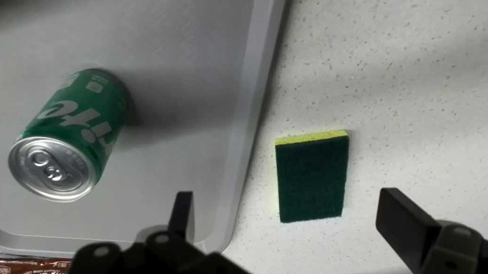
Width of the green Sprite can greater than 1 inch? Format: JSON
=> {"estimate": true}
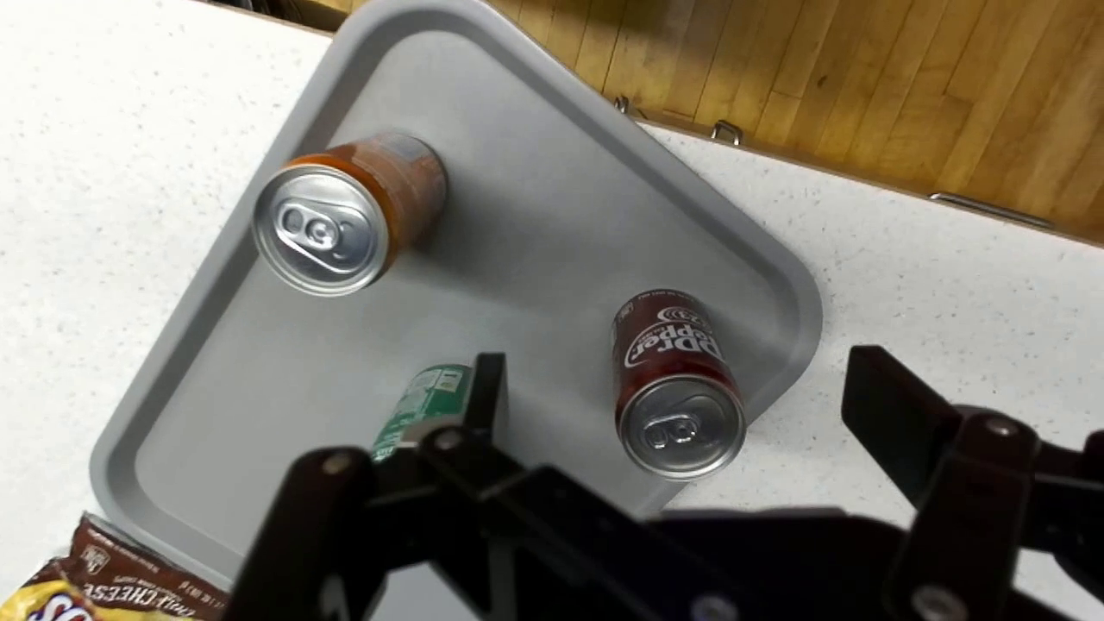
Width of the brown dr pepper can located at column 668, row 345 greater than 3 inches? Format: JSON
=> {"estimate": false}
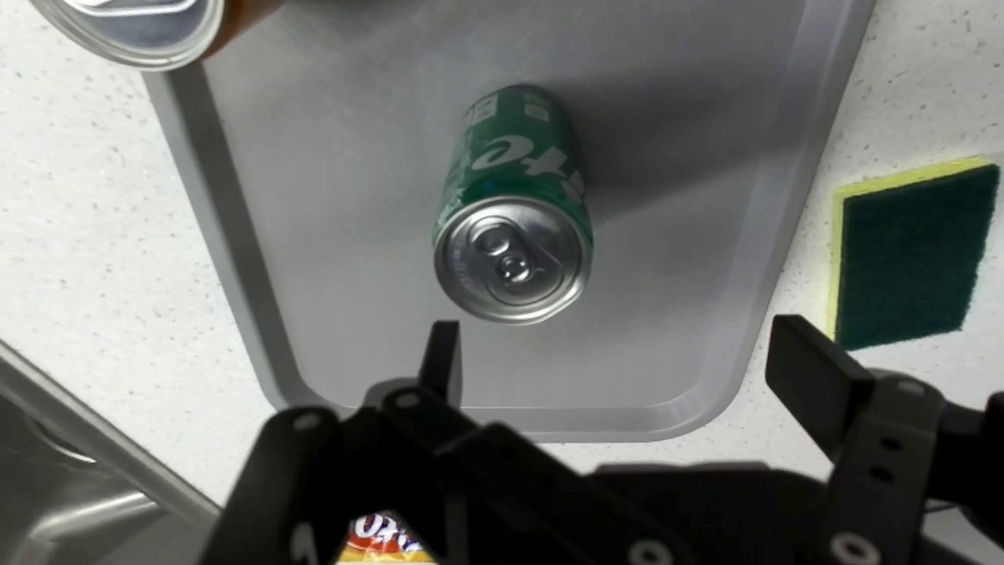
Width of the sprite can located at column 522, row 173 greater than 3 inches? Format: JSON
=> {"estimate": false}
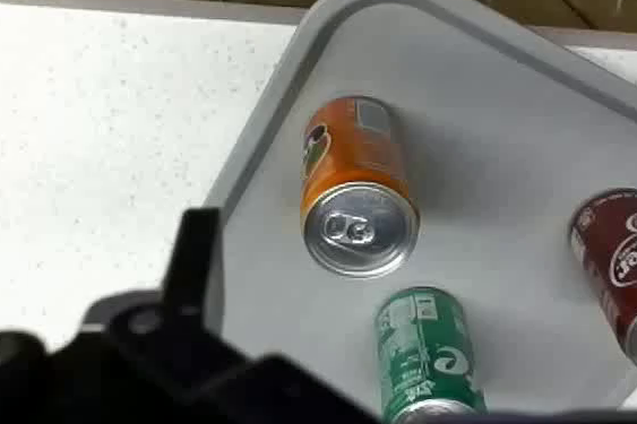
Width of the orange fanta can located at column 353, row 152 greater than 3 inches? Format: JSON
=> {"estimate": false}
